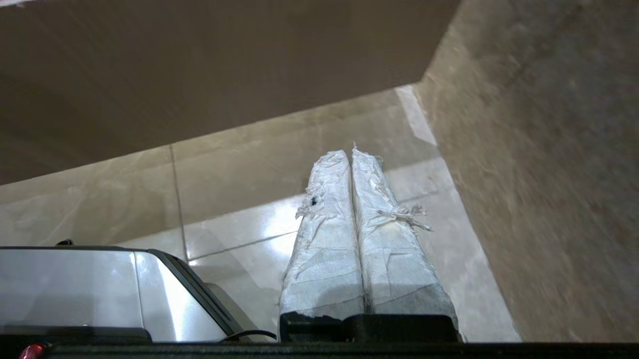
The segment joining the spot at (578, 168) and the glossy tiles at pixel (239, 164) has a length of 57.8 cm.
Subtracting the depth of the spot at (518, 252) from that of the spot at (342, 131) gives 18.3 cm.
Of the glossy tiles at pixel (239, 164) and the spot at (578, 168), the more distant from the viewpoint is the glossy tiles at pixel (239, 164).
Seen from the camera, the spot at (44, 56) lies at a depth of 29.7 cm.
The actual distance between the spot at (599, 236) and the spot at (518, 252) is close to 16.9 cm.
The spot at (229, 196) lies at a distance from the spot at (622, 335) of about 64.4 cm.
